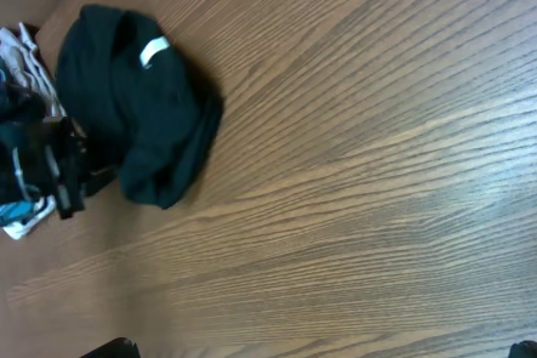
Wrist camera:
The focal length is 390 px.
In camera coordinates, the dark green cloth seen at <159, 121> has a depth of 436 millimeters.
